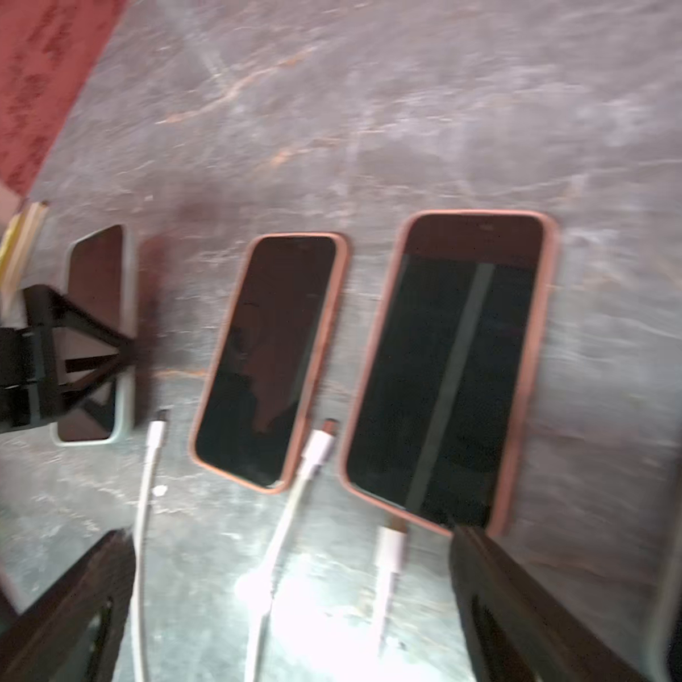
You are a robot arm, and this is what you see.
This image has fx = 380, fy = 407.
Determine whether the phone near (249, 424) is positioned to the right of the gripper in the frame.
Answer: no
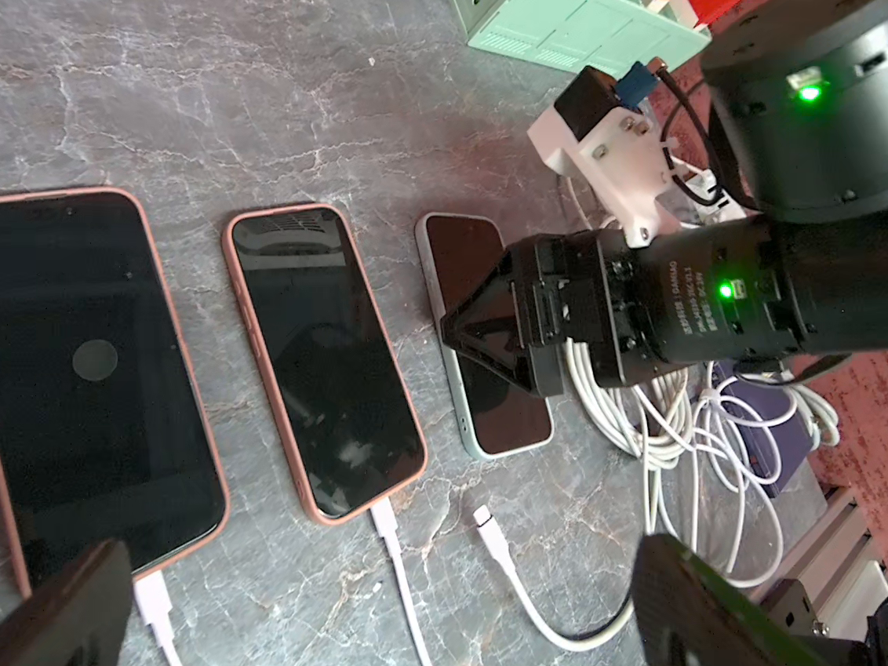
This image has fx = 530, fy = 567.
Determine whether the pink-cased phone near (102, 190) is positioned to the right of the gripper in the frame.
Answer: no
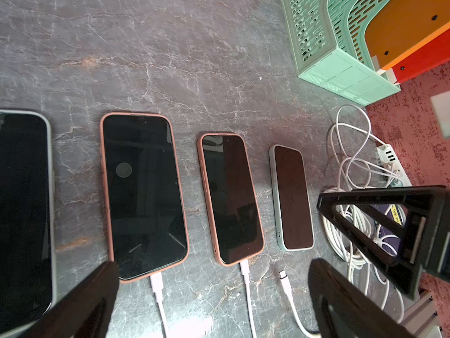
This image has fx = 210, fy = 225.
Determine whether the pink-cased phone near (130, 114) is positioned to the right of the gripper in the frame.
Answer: no
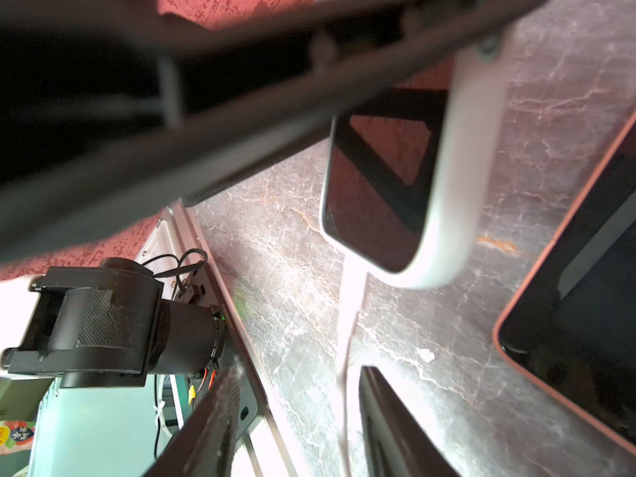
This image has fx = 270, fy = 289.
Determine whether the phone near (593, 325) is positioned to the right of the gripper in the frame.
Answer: yes
